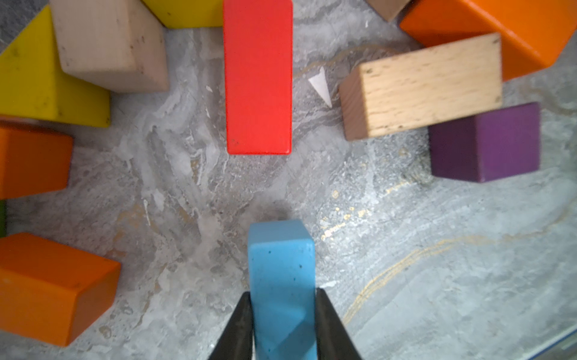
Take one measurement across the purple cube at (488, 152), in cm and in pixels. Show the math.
Physical size ~ 2.8 cm
Edges: (480, 114), (494, 179)
Size in pixels = sqrt((494 - 480)**2 + (179 - 114)**2) = 66 px
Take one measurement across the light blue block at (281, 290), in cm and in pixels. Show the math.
Physical size ~ 2.7 cm
Edges: (250, 291), (315, 289)
Size in pixels = sqrt((315 - 250)**2 + (291 - 289)**2) = 65 px
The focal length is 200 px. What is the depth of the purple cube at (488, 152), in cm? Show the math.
Depth = focal length * physical size / size in pixels = 200 * 2.8 / 66 = 8.5 cm
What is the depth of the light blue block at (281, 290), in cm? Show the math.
Depth = focal length * physical size / size in pixels = 200 * 2.7 / 65 = 8.3 cm
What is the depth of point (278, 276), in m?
0.08
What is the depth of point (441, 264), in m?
0.13
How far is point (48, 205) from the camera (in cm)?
11.2
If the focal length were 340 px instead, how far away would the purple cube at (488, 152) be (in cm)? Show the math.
Depth = focal length * physical size / size in pixels = 340 * 2.8 / 66 = 14.4 cm
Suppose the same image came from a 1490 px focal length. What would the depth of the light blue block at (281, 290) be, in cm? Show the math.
Depth = focal length * physical size / size in pixels = 1490 * 2.7 / 65 = 61.9 cm
